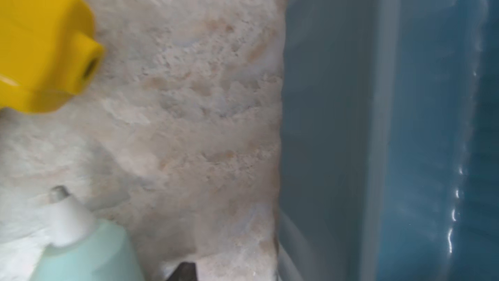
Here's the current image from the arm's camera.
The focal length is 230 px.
Which direction and how far sideways to align the fingertips with the glossy yellow plastic glue gun at (5,37), in cm? Round it.
left 7
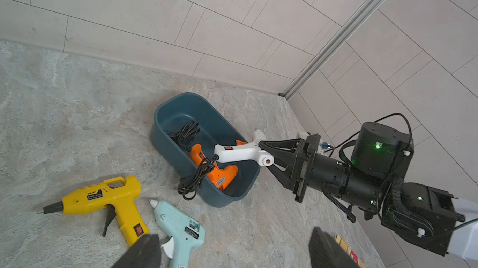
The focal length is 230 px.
Which direction and how far sideways to align the fingertips with the storage box at (165,142), in cm? Round it.
left 14
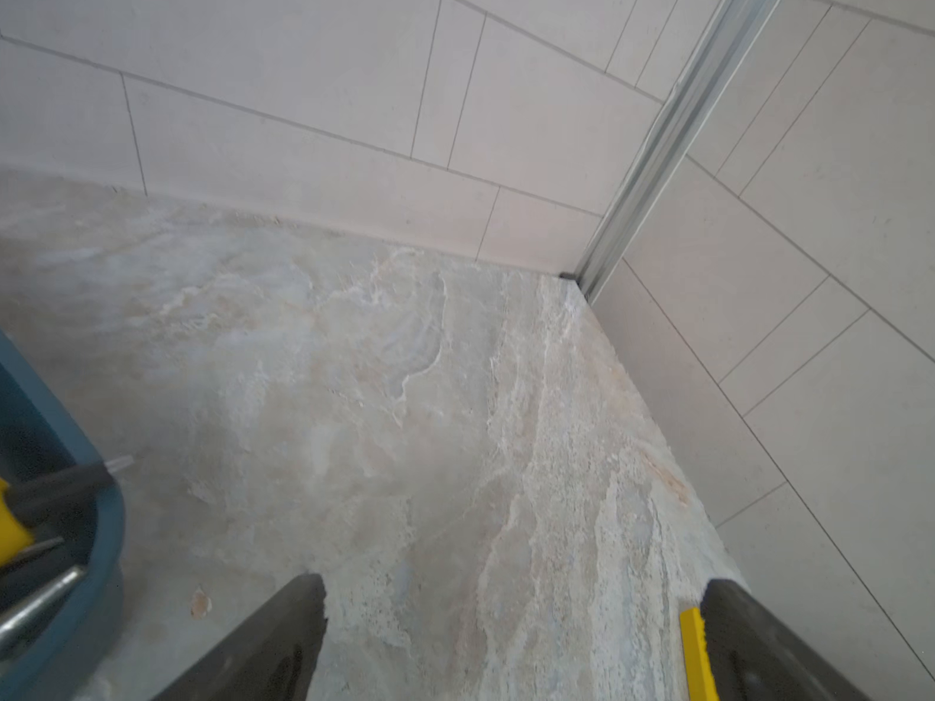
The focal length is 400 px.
Which direction and how far sideways to align the fingertips with the dark nozzle at (71,480), in cm? Round it.
left 14
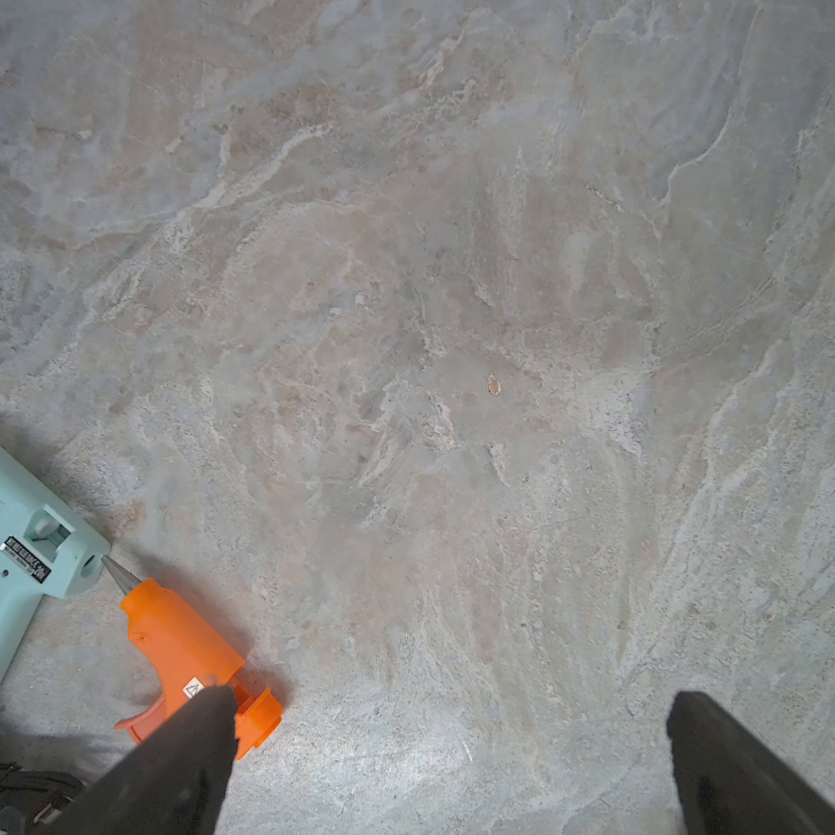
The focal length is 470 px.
Which direction and how far sideways to align the fingertips with the nearby orange gun at (177,651), in cm? Round it.
left 15
